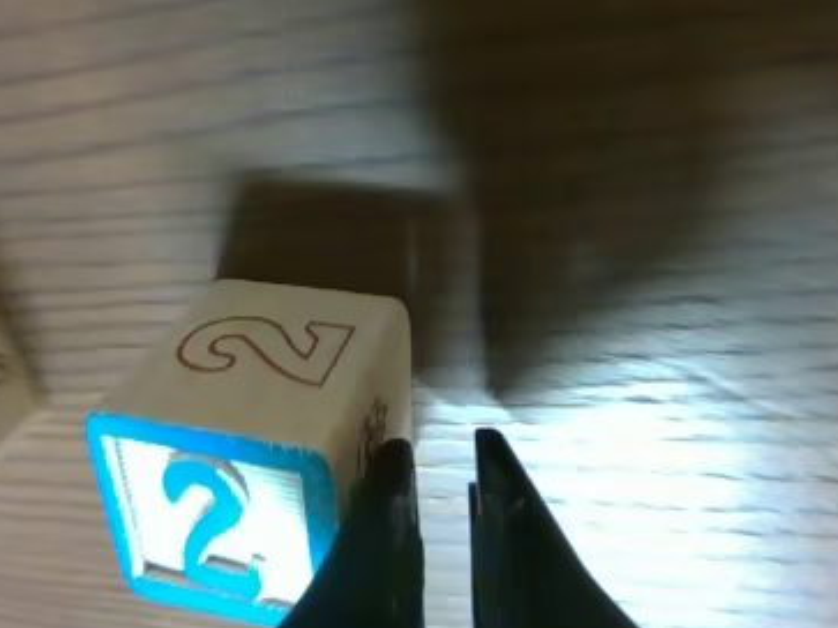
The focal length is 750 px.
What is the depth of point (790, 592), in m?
0.106
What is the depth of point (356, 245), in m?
0.099
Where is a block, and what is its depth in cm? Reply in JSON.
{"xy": [236, 432], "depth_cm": 7.8}
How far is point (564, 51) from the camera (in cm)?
8.2
